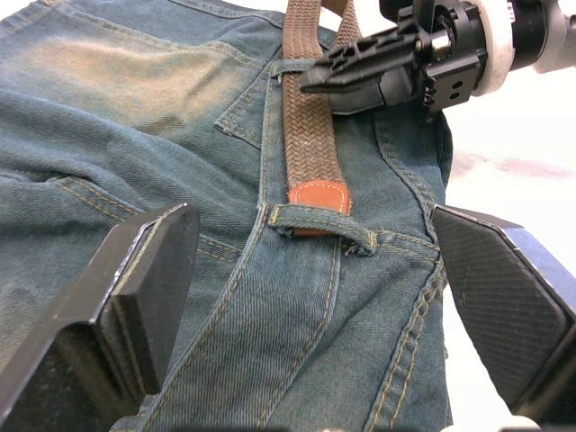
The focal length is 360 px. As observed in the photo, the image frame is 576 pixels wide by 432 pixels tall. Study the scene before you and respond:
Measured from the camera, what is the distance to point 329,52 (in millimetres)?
206

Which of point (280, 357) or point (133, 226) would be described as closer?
point (133, 226)

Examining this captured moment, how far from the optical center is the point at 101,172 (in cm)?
17.0

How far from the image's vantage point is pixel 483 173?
27.7 cm

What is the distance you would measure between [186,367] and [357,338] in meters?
0.075

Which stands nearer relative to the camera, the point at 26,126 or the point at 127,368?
the point at 127,368

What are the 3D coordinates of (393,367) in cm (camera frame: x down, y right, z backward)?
(6.6, 4.6, -15.3)

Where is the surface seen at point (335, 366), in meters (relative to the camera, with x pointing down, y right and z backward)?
(0.066, 0.021, -0.154)

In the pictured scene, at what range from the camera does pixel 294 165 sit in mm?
203

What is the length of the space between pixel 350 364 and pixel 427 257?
6.8 cm

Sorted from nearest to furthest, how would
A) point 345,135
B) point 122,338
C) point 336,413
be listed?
point 122,338 → point 336,413 → point 345,135

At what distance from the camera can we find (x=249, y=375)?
14.7 centimetres

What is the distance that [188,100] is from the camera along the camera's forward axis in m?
0.232

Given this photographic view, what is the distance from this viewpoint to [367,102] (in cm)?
23.3

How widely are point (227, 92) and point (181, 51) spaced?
0.052 m

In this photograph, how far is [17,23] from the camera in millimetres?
253

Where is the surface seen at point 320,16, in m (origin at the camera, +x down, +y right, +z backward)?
(-0.175, 0.029, -0.309)

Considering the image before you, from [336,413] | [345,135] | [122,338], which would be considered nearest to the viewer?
[122,338]

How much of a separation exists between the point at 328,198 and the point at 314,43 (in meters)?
0.136

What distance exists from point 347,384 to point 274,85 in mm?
194

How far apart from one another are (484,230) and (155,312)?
0.071 metres

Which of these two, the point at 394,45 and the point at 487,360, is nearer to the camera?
the point at 487,360

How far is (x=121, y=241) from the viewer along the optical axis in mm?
70
